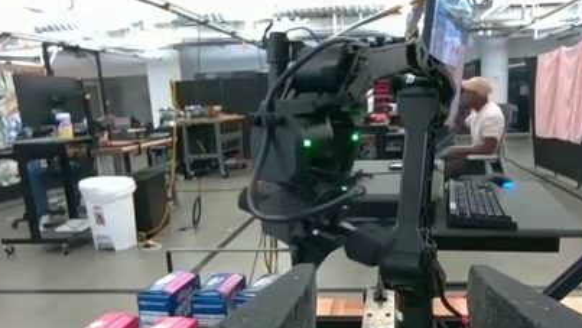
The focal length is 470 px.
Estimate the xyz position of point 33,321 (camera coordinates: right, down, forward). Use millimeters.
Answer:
(-1487, 924, 2852)

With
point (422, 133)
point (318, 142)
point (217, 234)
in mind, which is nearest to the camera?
point (318, 142)

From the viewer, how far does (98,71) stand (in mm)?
5117

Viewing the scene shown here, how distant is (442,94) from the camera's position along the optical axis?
26.14 inches

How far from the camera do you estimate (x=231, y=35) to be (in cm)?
549.1

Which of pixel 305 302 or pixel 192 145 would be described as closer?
pixel 305 302

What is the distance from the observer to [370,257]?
0.51 m

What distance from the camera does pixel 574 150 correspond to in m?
5.23

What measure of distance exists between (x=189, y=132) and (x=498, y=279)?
5.90 meters

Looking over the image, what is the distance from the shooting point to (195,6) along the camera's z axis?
17.286ft

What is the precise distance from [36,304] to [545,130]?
18.518 ft

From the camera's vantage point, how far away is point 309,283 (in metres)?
0.09

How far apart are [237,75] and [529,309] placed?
5.71 metres

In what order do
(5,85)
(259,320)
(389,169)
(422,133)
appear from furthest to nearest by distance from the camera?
(5,85), (389,169), (422,133), (259,320)

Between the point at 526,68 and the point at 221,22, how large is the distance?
139.08 inches

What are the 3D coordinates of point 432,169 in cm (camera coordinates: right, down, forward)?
(21.5, 0.9, 69.0)

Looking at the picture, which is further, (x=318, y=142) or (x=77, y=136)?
(x=77, y=136)

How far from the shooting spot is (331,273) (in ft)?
10.37

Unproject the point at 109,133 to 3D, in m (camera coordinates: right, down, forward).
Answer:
(-1.865, -0.300, 5.170)

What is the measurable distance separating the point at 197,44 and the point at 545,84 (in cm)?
416.5

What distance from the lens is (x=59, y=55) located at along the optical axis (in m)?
5.57

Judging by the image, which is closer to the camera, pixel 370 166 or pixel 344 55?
pixel 344 55

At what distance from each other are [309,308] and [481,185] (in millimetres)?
1389
